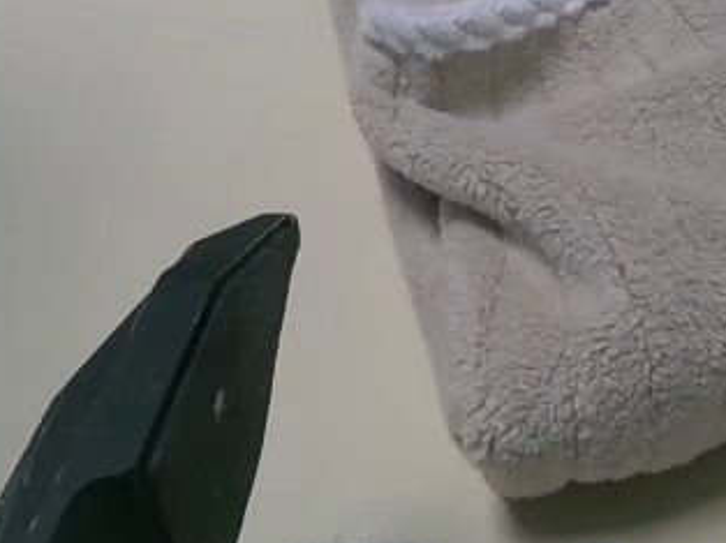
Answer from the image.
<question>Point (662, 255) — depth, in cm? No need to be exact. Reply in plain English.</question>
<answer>From where the picture was taken, point (662, 255) is about 16 centimetres away.</answer>
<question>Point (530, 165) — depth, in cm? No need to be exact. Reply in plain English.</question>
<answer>From where the picture was taken, point (530, 165) is about 18 centimetres away.</answer>
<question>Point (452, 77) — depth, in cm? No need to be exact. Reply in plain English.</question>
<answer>From where the picture was taken, point (452, 77) is about 21 centimetres away.</answer>
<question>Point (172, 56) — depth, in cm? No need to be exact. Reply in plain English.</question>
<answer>From where the picture was taken, point (172, 56) is about 26 centimetres away.</answer>
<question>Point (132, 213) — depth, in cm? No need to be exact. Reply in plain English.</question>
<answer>From where the picture was taken, point (132, 213) is about 21 centimetres away.</answer>
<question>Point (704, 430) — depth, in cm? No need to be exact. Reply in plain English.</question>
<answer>From where the picture was taken, point (704, 430) is about 16 centimetres away.</answer>
